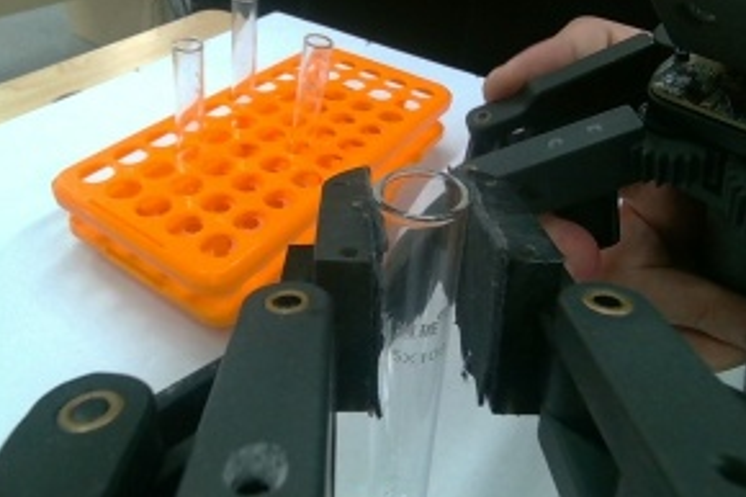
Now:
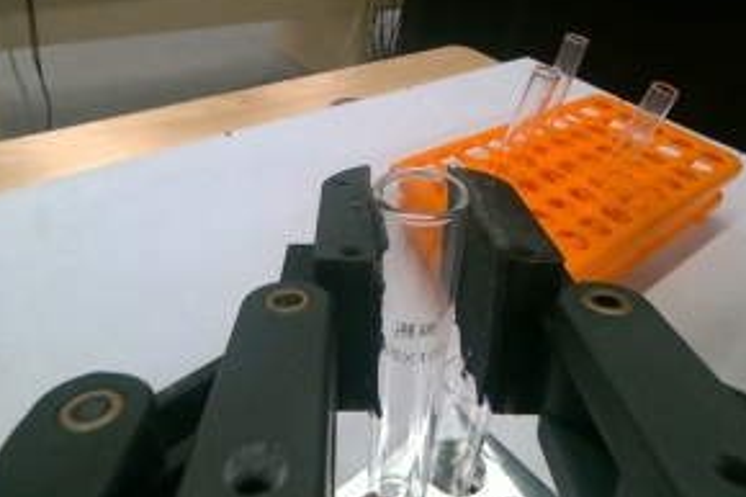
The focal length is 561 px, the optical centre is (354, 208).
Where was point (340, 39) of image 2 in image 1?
[138, 13]
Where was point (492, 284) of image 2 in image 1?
on the gripper
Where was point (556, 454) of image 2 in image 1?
on the gripper
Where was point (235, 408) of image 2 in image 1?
on the gripper
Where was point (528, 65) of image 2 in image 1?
[277, 19]
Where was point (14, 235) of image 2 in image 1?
out of view
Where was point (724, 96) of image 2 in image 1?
[500, 15]
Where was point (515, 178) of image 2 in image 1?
[203, 160]
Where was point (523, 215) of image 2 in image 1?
on the gripper
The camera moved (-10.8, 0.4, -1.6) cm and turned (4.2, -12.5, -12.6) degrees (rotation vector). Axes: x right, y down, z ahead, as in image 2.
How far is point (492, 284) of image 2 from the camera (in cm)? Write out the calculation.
Same point in image 1: it moves with the camera, so can't triangulate
Depth ~ 8.2 cm
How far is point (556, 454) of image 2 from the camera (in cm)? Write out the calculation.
Same point in image 1: it moves with the camera, so can't triangulate
Depth ~ 7.5 cm
